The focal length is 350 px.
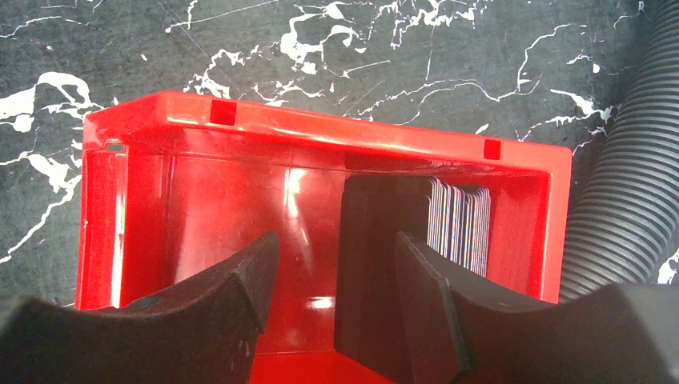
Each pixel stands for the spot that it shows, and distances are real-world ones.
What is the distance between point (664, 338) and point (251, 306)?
0.09 meters

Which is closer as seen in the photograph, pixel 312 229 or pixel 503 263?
pixel 503 263

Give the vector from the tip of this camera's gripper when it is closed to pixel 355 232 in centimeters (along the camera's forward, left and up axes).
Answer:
(2.7, -1.0, 0.0)

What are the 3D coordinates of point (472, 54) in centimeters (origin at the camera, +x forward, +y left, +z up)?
(20.4, -7.8, 8.3)

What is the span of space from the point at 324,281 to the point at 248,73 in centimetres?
11.5

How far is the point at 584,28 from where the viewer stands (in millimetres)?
223

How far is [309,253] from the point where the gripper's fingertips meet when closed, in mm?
38

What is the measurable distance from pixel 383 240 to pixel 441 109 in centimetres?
9.0

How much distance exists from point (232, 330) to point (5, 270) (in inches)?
5.51

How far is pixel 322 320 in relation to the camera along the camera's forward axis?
0.18m

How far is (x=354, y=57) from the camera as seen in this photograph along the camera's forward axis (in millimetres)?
188

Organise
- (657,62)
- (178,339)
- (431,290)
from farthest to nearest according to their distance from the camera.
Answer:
1. (657,62)
2. (431,290)
3. (178,339)

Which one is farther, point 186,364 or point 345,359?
point 345,359

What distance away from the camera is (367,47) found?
0.621 ft

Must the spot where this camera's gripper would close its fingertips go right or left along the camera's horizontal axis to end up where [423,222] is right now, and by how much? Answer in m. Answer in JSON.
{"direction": "right", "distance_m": 0.036}

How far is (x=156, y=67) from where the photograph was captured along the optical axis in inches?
6.51

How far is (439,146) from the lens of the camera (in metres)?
0.11

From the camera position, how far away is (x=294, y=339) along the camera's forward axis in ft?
0.60

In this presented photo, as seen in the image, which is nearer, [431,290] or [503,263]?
[431,290]

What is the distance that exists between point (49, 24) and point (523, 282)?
233 mm

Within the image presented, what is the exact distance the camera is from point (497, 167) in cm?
12.5

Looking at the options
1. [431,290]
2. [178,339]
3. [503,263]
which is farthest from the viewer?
[503,263]

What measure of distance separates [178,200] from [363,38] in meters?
0.13

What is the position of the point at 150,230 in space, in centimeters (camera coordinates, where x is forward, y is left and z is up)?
(14.8, 8.1, -1.5)

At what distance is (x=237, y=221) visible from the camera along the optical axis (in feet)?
0.57

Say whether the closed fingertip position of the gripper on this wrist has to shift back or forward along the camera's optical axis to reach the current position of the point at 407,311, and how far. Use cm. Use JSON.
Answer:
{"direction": "back", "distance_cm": 2.7}

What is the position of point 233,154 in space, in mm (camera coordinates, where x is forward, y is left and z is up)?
(163, 50, 20)
